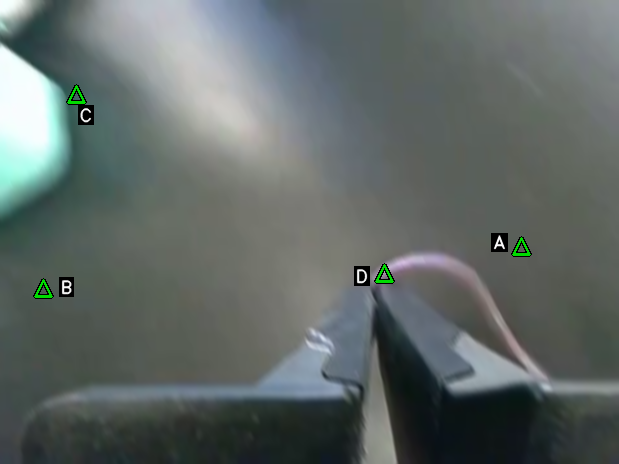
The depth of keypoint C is 12.8 in.
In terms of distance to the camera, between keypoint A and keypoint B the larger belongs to keypoint B.
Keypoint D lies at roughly 7.6 in from the camera.
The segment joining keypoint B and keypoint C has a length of 5.7 in.
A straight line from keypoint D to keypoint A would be 2.4 in long.
